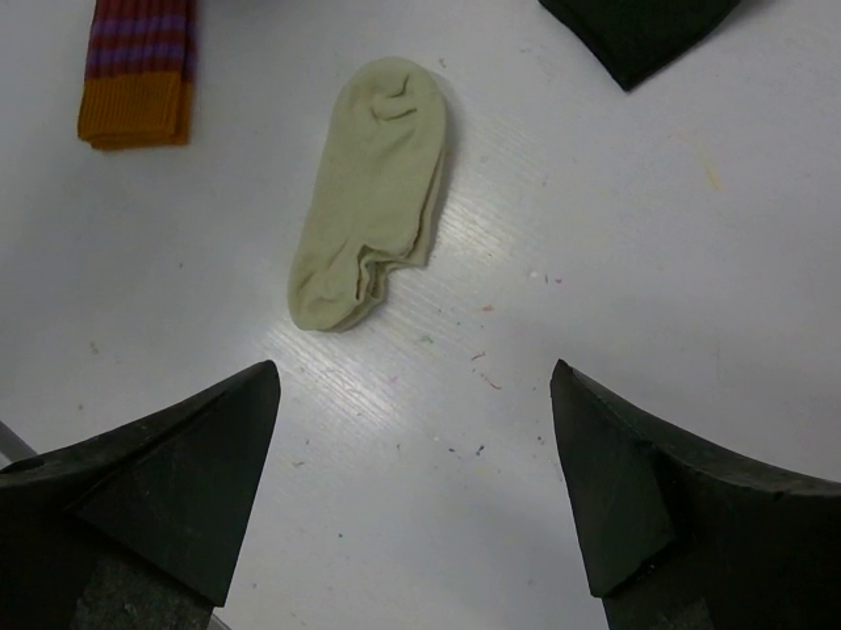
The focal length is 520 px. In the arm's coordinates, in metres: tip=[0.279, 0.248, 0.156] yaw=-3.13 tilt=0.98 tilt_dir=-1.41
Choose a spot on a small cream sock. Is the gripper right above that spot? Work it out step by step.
Small cream sock: pixel (369, 219)
Going straight down, the gripper lands at: (481, 366)
Error right in the image: about -0.061 m
Error up in the image: about 0.084 m
Image right, in the arm's axes = (cos(yaw), sin(yaw)) = (cos(-3.13), sin(-3.13)) = (-1.000, -0.012)
Image up, in the arm's axes = (-sin(yaw), cos(yaw)) = (0.012, -1.000)
Move = error right * image right + error up * image up = -0.061 * (-1.000, -0.012) + 0.084 * (0.012, -1.000) = (0.062, -0.083) m
Goal = tip + move = (0.279, 0.248) + (0.062, -0.083) = (0.341, 0.165) m
Distance to move = sqrt(0.062^2 + (-0.083)^2) = 0.104 m
Lined up (within 0.02 m)? 0.104 >= 0.02, so no
